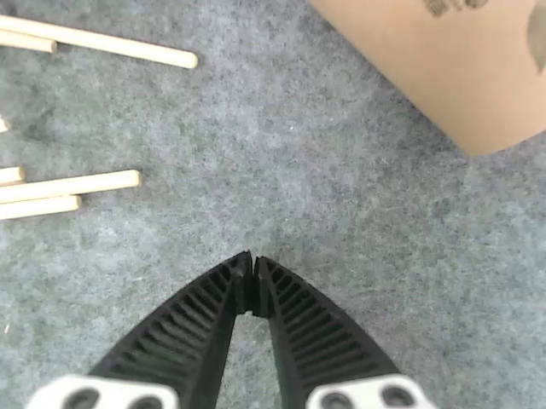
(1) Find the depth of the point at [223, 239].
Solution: Roughly 137 mm.
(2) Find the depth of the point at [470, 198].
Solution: Roughly 141 mm.
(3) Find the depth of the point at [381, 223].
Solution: Roughly 139 mm.
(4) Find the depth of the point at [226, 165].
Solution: Roughly 140 mm.
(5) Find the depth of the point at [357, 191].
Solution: Roughly 140 mm.
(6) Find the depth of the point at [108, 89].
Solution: Roughly 142 mm.
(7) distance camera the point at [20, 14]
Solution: Roughly 144 mm.
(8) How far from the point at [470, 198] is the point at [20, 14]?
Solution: Roughly 181 mm.
